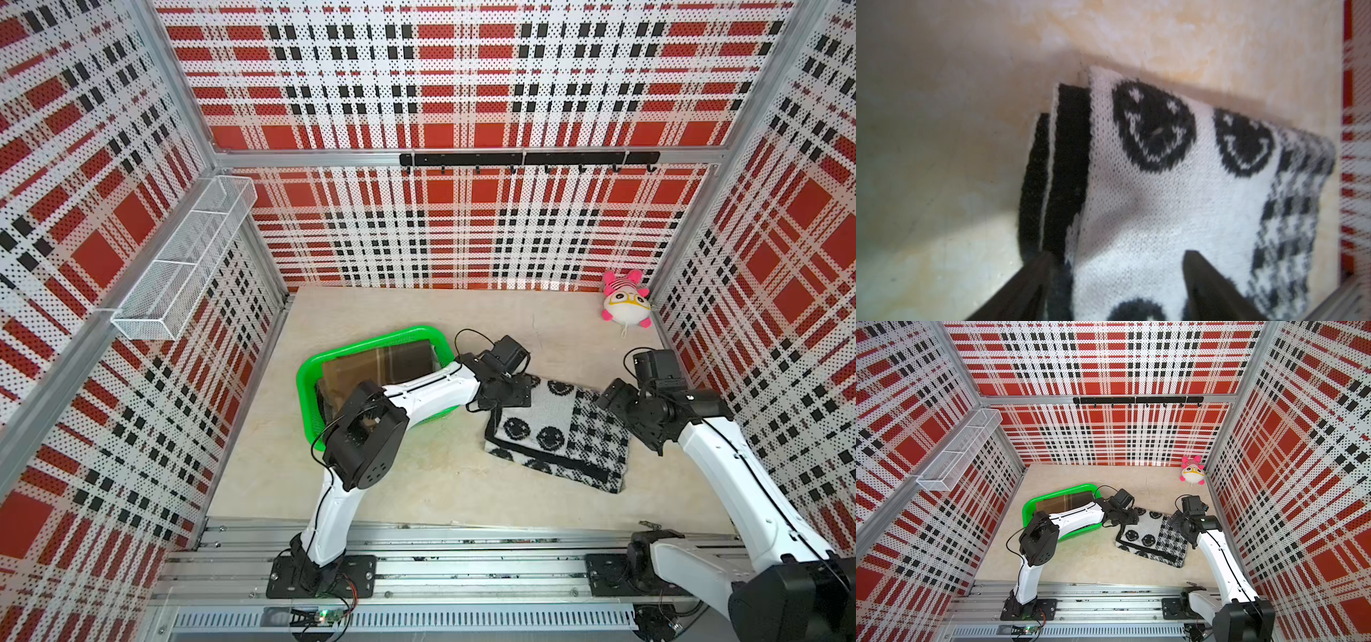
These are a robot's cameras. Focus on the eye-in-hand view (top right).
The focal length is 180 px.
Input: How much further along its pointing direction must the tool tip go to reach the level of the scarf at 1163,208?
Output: 1.3in
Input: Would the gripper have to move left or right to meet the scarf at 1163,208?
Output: right
